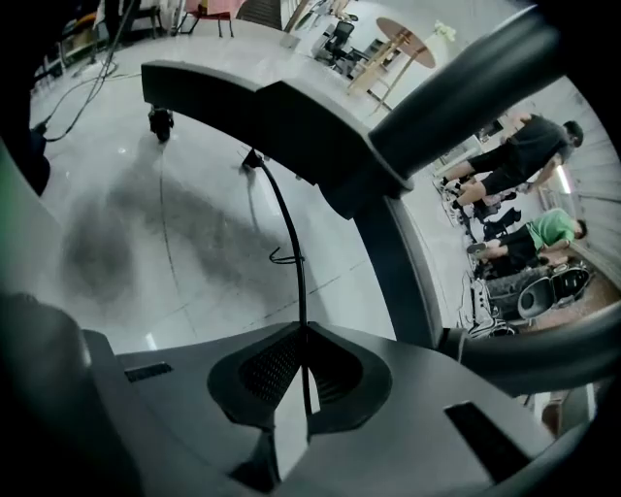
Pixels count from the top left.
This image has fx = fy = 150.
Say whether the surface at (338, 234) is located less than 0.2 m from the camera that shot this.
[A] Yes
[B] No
[B] No
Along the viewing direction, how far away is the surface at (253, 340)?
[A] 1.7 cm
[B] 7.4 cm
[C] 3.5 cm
[B] 7.4 cm
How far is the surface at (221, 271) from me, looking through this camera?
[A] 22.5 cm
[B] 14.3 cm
[B] 14.3 cm
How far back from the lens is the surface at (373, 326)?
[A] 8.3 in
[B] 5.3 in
[A] 8.3 in
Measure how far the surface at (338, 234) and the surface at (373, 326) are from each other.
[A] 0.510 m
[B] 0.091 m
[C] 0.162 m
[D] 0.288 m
[C] 0.162 m
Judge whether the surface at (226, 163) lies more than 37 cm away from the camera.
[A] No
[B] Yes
[A] No
